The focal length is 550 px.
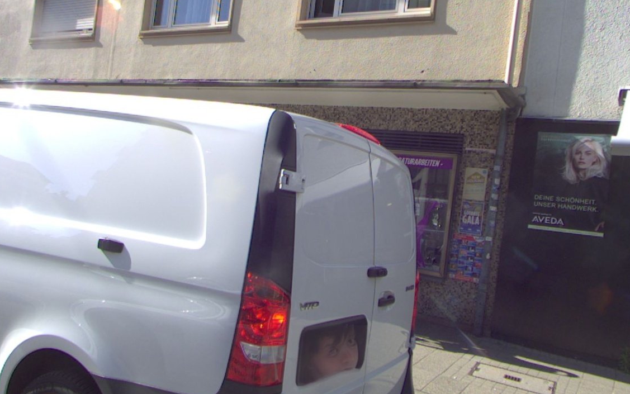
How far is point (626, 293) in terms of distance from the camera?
661cm

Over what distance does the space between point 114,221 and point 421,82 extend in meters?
6.44

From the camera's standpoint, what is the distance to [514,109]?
7.32m

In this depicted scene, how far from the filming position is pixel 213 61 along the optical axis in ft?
32.4

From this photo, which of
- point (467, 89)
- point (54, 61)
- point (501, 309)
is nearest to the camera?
point (467, 89)

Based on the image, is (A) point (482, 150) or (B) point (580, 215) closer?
(B) point (580, 215)

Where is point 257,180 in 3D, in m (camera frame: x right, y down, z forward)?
(-0.22, -0.06, 2.07)

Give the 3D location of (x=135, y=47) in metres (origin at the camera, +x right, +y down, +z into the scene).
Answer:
(-3.61, -2.89, 10.92)

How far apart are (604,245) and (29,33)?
12.5 metres

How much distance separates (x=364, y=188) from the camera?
2547 mm

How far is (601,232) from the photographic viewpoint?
6.79m

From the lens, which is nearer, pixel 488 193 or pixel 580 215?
pixel 580 215

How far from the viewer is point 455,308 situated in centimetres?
757

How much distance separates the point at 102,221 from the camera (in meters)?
2.30

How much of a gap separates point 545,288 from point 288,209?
19.4 ft

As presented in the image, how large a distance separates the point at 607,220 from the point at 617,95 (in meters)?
1.45

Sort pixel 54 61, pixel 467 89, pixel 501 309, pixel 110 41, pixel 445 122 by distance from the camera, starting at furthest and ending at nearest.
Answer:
pixel 54 61, pixel 110 41, pixel 445 122, pixel 501 309, pixel 467 89

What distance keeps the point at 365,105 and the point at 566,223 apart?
3152 millimetres

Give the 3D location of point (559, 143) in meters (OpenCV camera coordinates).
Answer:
(3.06, -0.65, 7.07)

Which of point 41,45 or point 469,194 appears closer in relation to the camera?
point 469,194

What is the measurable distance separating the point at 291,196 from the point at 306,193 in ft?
0.38

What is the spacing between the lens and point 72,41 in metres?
11.9

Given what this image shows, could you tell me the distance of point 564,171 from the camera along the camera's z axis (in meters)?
7.01
